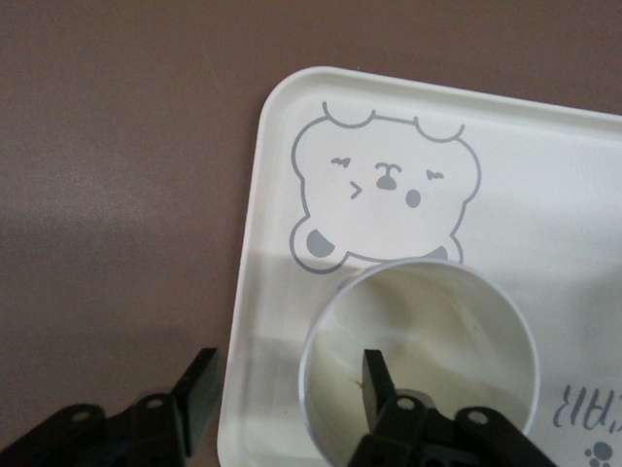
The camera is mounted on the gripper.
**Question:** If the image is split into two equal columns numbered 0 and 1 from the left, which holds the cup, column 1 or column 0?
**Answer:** Column 1

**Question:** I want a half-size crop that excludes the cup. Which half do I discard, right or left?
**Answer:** Right

